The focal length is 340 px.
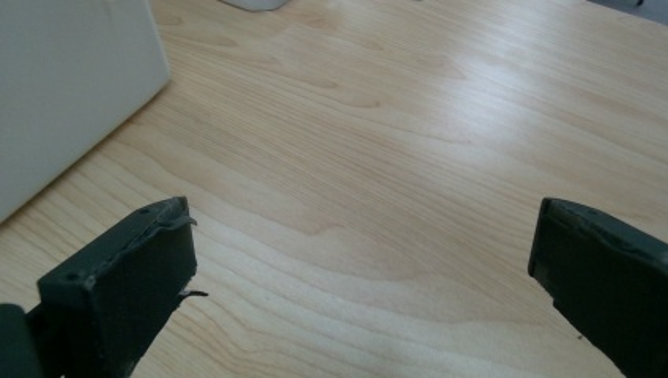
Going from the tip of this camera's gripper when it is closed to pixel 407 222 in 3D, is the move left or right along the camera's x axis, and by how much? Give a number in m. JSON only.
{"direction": "right", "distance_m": 0.031}

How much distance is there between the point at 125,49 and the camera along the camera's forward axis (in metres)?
0.178

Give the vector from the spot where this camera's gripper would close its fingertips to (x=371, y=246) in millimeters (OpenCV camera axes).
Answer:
(10, 23, 63)

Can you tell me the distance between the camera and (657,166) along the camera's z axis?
22.3cm

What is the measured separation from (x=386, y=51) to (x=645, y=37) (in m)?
0.246

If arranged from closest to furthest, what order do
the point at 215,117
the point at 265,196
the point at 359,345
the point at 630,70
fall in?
the point at 359,345
the point at 265,196
the point at 215,117
the point at 630,70

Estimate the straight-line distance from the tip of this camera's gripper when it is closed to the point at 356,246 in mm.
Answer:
67

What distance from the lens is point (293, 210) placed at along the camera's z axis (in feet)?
0.599

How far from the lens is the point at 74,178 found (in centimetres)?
18.1

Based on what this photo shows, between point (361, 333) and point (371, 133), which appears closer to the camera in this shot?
point (361, 333)

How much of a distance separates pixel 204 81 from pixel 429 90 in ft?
0.507

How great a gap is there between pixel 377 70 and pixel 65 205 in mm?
207

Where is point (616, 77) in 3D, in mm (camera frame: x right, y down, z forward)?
(226, -88, 271)

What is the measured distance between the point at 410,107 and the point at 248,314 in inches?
6.41

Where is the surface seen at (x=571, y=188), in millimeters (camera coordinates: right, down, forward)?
(145, 0, 207)

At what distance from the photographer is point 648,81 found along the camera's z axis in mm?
272

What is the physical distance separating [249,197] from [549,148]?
19.3 centimetres

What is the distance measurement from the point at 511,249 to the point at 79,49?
234 mm

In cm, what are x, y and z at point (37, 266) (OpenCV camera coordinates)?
(-13.6, 3.6, 15.6)

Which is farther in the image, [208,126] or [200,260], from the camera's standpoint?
[208,126]

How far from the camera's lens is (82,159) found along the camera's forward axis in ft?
0.614

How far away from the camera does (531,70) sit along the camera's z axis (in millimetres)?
265

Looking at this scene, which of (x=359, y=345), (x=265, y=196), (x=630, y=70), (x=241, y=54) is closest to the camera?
(x=359, y=345)

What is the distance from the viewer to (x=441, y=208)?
0.191 meters

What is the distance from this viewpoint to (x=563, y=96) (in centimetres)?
25.2

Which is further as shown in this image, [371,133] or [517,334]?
[371,133]

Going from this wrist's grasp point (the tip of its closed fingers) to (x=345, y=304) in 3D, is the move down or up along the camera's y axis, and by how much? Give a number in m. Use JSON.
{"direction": "down", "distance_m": 0.047}
